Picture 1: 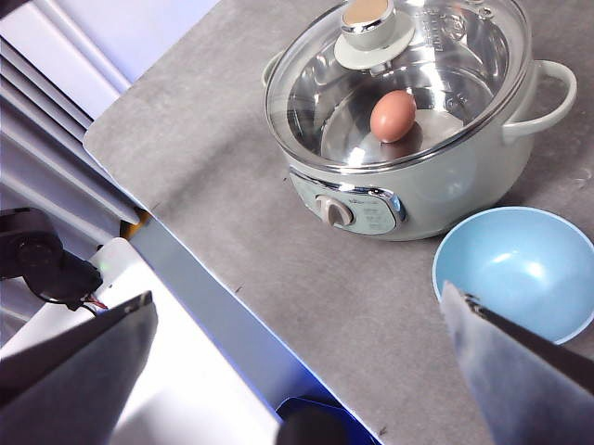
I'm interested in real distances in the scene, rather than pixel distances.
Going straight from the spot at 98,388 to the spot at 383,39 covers 329 millimetres.
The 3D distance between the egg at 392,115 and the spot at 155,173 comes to 405 millimetres.
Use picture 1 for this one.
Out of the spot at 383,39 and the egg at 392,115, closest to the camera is the spot at 383,39.
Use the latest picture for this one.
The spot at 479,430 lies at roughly 329 millimetres from the camera.
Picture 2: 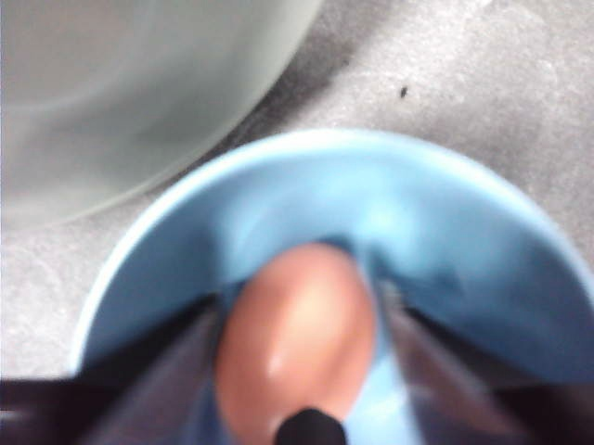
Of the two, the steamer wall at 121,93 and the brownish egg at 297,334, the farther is the steamer wall.
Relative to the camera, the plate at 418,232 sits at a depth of 121 millimetres.
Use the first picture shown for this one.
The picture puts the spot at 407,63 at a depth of 470 millimetres.
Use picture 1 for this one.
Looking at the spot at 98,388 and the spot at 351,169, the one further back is the spot at 351,169.
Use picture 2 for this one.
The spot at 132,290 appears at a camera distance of 107 millimetres.
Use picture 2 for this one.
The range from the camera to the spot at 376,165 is 102 millimetres.
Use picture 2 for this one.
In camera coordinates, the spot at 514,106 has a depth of 147 millimetres.
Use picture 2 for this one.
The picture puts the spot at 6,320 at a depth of 164 millimetres.
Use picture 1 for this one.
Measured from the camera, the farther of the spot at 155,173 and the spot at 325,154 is the spot at 155,173.
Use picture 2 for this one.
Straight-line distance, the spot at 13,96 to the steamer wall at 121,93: 45 millimetres.
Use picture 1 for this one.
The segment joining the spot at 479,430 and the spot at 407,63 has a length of 370 millimetres.
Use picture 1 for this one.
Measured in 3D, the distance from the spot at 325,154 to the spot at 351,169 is 115 millimetres.
